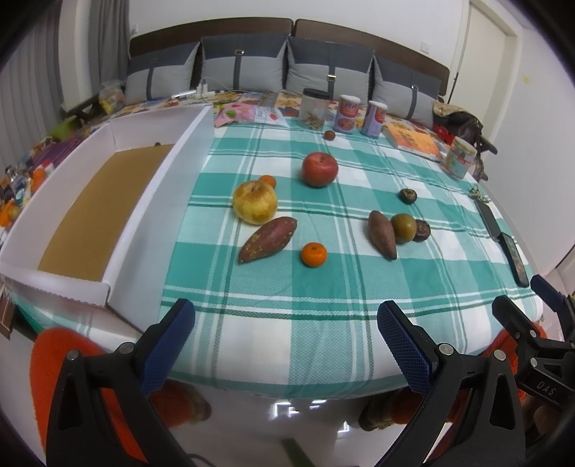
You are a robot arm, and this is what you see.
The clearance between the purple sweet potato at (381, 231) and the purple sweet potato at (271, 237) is 11.9 cm.
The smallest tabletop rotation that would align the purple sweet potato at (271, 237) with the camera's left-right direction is 36°.
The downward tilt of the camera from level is 48°.
